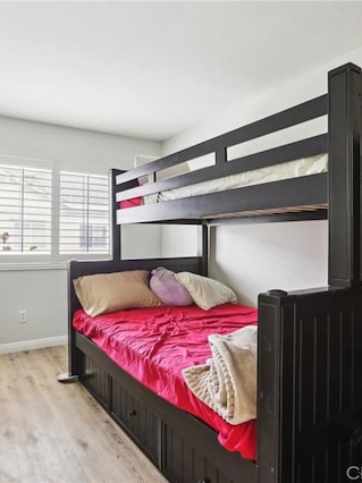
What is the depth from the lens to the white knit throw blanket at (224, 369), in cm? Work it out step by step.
Edge pixels: (238, 329), (237, 425)
True size across the view ≈ 34.0 cm
Apparent size = √((238 − 237)² + (425 − 329)²) = 96 px
Focal length ≈ 350 px
Distance = focal length × true size ÷ apparent size = 350 × 34.0 ÷ 96 = 124.0 cm
